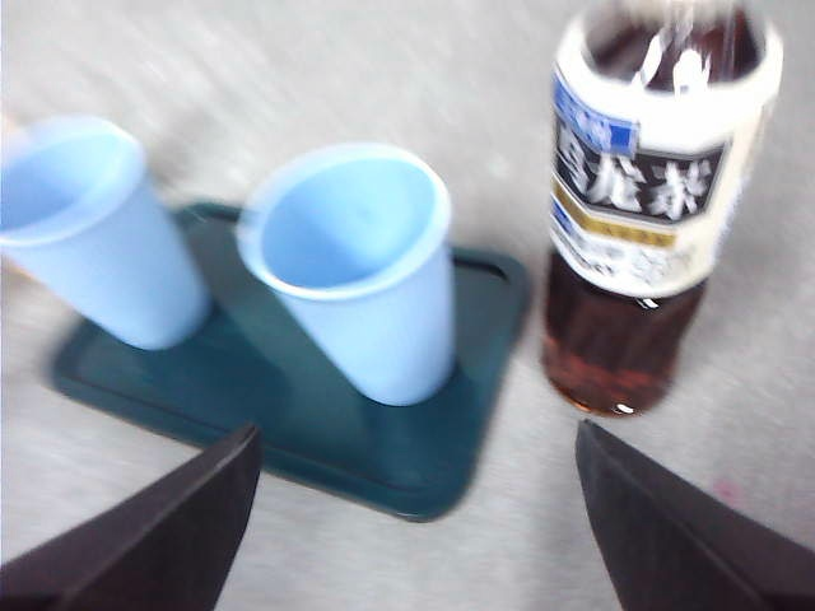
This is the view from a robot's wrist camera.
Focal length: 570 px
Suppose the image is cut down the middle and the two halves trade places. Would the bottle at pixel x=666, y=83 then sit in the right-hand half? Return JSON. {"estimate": "no"}
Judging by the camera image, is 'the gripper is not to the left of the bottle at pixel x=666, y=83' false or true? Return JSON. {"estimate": "false"}
